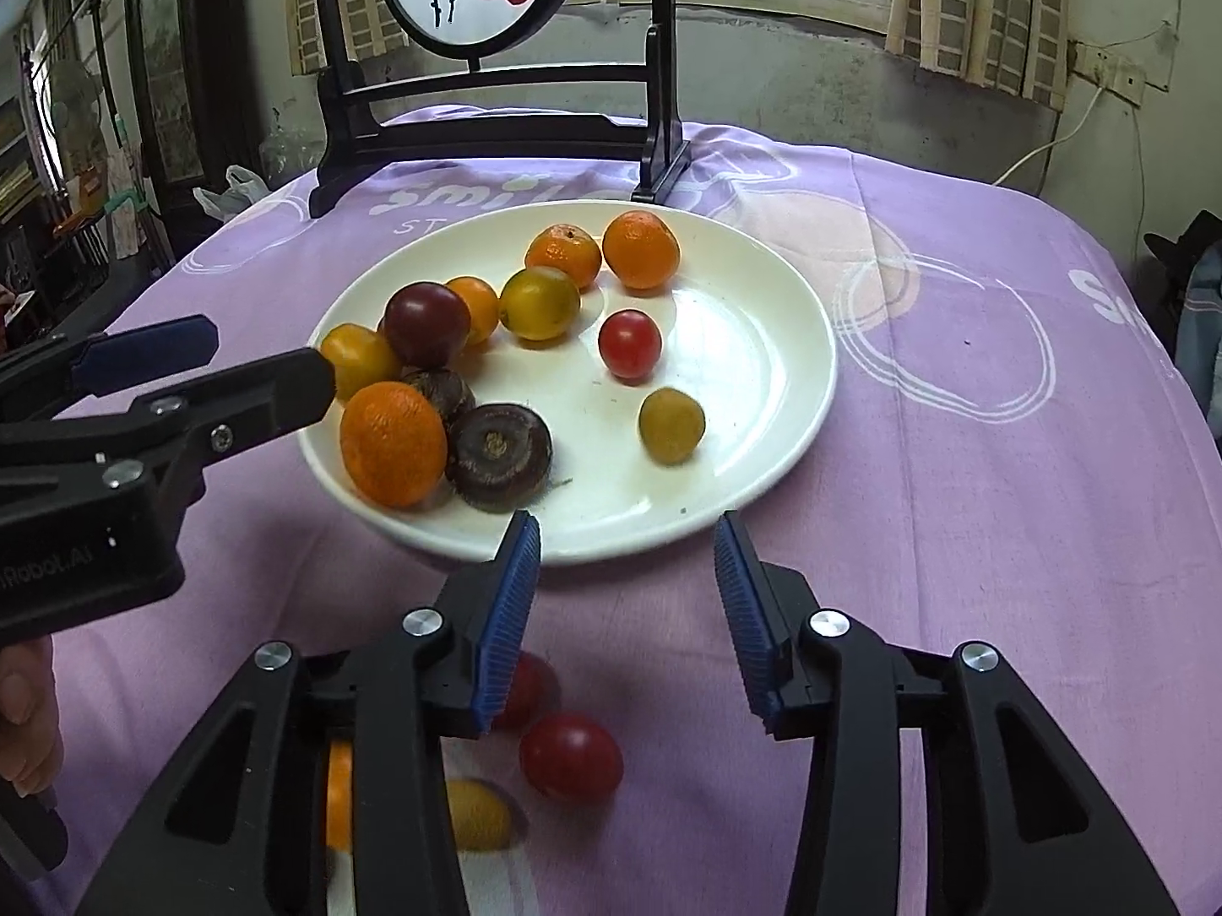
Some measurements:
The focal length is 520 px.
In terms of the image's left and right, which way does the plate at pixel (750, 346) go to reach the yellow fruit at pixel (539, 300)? left
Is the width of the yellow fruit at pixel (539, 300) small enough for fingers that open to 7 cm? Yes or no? yes
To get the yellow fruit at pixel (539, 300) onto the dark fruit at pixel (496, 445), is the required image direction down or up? down
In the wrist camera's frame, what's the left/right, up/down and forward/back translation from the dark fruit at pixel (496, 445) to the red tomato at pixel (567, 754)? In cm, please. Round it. 3 cm to the right, 8 cm down and 7 cm back
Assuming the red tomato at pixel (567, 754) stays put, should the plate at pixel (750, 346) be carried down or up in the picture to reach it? down
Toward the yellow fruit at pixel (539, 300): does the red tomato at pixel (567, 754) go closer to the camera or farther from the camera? farther
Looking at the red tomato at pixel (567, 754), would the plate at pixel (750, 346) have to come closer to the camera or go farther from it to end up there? closer
